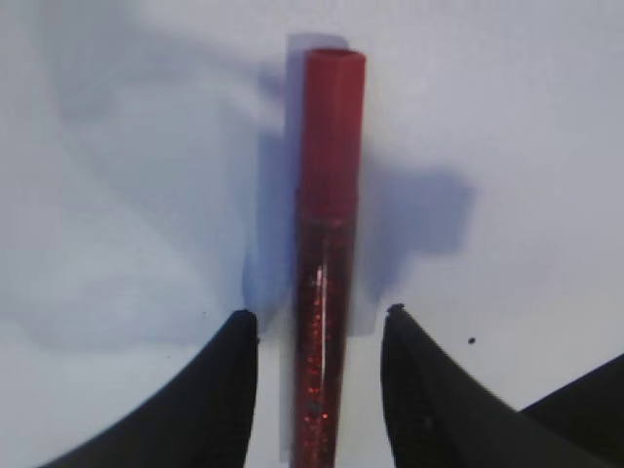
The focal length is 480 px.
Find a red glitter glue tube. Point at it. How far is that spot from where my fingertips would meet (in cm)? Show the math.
Where the fingertips would meet: pixel (321, 344), depth ~ 12.0 cm
Red glitter glue tube: pixel (334, 70), depth ~ 8.6 cm
Ahead = object depth - fingertip depth = 8.6 - 12.0 = -3.4 cm
Right of the fingertips ~ 0.2 cm
Down from the fingertips ~ -5.8 cm
Distance = sqrt(ahead**2 + right**2 + down**2) = sqrt((-3.4)**2 + 0.2**2 + (-5.8)**2) = 6.7 cm
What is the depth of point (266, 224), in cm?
11.1
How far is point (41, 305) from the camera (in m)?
0.12
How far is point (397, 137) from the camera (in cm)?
10.5
